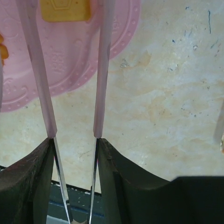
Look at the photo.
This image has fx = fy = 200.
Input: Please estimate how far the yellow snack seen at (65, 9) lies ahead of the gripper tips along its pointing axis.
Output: 0.063m
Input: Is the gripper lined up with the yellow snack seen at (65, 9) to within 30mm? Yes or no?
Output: no
